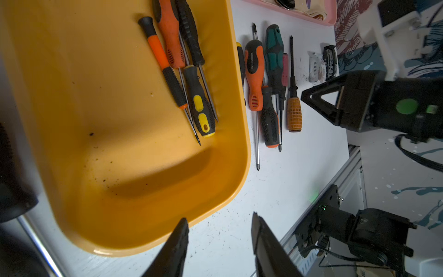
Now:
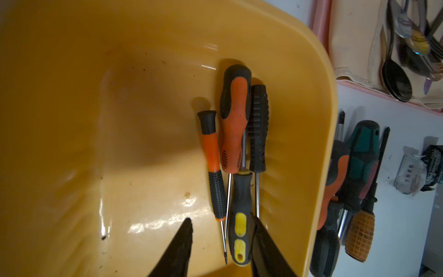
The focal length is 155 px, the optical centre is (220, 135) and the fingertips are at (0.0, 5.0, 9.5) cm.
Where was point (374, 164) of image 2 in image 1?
[283, 54]
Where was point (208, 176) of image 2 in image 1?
[162, 74]
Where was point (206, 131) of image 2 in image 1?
[149, 33]
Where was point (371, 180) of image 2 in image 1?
[288, 73]
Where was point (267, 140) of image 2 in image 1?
[199, 39]
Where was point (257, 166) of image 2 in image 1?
[197, 58]
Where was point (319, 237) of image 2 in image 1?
[263, 116]
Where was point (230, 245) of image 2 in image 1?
[195, 123]
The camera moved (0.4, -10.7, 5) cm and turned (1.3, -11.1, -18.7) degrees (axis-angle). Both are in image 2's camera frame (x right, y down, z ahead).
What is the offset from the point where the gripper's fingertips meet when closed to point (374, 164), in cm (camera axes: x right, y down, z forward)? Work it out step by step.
In image 1: (283, 54)
Lens distortion: small, but non-square pixels can throw off triangulation
Depth ≈ 18.4 cm
Right of the camera ≈ 18.3 cm
Down from the camera ≈ 3.2 cm
From the fingertips = (right, down, depth) - fingertips = (18.3, 3.2, 18.4) - (0.0, 5.0, 9.5) = (18.3, -1.8, 8.9) cm
Would the fingertips close on that exact spot? no
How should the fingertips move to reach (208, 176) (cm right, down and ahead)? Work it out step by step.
In image 1: (162, 74)
Lens distortion: small, but non-square pixels can throw off triangulation
Depth ≈ 14.3 cm
Right of the camera ≈ -1.1 cm
Down from the camera ≈ 3.5 cm
From the fingertips = (right, down, depth) - fingertips = (-1.1, 3.5, 14.3) - (0.0, 5.0, 9.5) = (-1.1, -1.5, 4.8) cm
Would the fingertips close on that exact spot? no
